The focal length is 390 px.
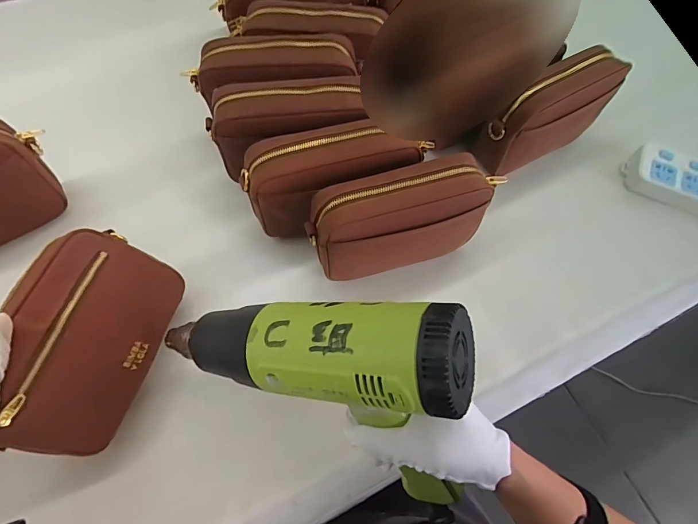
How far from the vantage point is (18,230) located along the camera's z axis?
472 mm

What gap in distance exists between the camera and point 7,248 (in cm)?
47.6

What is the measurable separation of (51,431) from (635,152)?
71.3 cm

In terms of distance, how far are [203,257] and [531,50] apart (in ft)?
1.504

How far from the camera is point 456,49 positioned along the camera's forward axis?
47.6 centimetres

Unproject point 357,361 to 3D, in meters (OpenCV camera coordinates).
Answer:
(0.005, 0.061, 0.241)

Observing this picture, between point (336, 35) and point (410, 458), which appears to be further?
point (336, 35)

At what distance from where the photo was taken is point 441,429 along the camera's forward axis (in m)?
0.276

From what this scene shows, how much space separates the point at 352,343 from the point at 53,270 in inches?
11.18

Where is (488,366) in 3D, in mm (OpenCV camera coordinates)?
(162, 121, 453)

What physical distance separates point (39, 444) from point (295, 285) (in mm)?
270

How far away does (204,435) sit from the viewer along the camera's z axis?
403mm

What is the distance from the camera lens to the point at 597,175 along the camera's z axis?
531 mm

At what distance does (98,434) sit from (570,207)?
0.580 m

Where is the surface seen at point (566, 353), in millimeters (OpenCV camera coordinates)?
(246, 103, 443)

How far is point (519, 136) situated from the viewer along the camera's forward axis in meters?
0.456

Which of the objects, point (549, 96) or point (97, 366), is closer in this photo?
point (97, 366)

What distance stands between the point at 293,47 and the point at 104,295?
335mm

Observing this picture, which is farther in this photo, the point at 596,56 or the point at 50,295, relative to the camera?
the point at 596,56

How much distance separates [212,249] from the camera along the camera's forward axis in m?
0.459

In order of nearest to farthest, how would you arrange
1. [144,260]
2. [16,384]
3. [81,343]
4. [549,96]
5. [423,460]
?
[423,460], [16,384], [81,343], [144,260], [549,96]

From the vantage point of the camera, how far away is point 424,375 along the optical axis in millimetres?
221

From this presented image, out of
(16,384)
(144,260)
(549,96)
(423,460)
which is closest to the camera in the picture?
(423,460)
